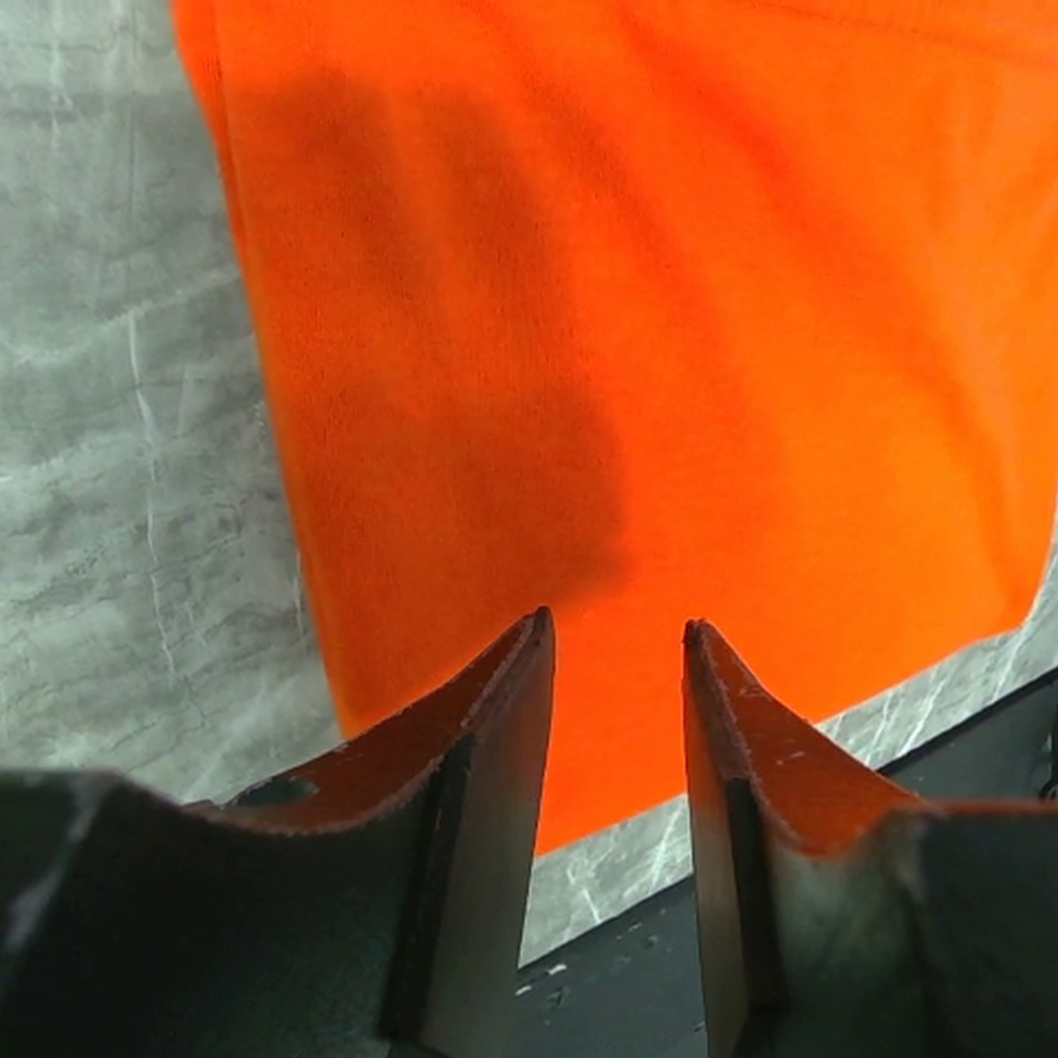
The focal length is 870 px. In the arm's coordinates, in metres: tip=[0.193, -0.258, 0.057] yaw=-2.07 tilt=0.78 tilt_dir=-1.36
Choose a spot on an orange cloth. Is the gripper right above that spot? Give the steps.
Orange cloth: pixel (666, 309)
Spot straight below the gripper: (516, 563)
Offset right in the picture ≈ 0.035 m
Offset up in the picture ≈ 0.048 m
Picture right, in the arm's axes = (cos(yaw), sin(yaw)) = (cos(-2.07), sin(-2.07)) = (-0.479, -0.878)
Picture up, in the arm's axes = (-sin(yaw), cos(yaw)) = (0.878, -0.479)
Move = offset right × picture right + offset up × picture up = 0.035 × (-0.479, -0.878) + 0.048 × (0.878, -0.479) = (0.025, -0.054) m
Target = tip + move = (0.193, -0.258) + (0.025, -0.054) = (0.218, -0.312) m
Length of the move = √(0.025² + (-0.054)²) = 0.060 m
Lined up (within 0.02 m)? 0.060 ≥ 0.02, so no
